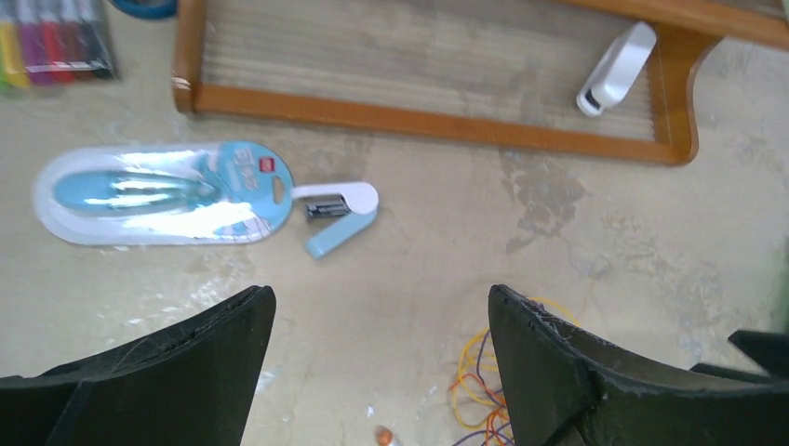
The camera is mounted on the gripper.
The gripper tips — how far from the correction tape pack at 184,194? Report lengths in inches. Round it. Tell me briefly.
roughly 8 inches
